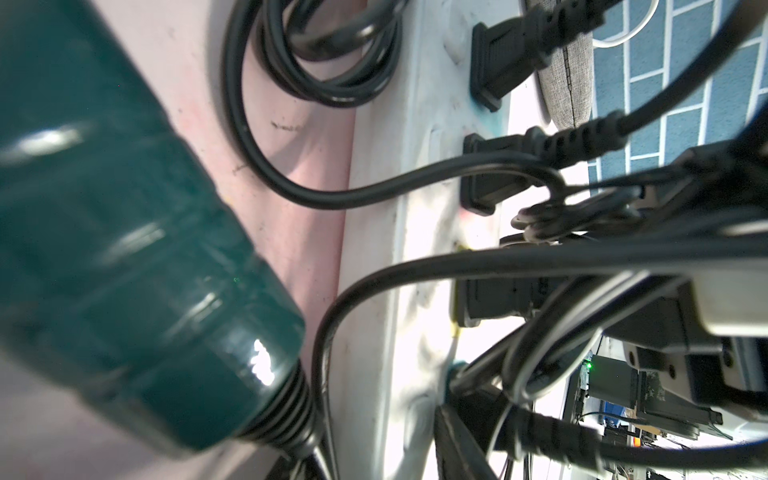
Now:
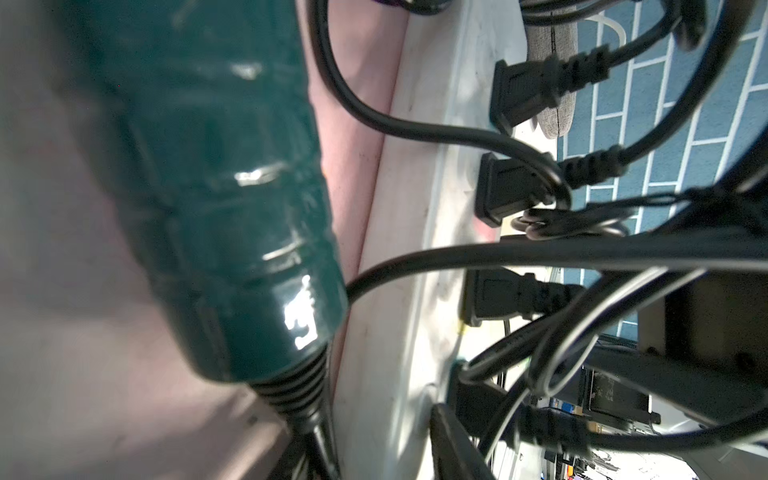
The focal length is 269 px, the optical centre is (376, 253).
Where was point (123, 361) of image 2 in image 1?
out of view
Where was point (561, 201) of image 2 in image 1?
moved
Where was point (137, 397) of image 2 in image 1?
out of view
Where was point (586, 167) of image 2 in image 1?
moved
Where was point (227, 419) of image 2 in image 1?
out of view
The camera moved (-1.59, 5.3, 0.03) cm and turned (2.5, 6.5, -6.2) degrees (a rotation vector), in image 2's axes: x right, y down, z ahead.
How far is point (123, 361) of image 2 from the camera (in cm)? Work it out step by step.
Match in image 1: out of view, so can't triangulate
Estimated depth: about 5.3 cm
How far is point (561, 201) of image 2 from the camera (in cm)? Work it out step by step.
Match in image 1: it moved, so can't triangulate
Estimated depth: about 9.7 cm
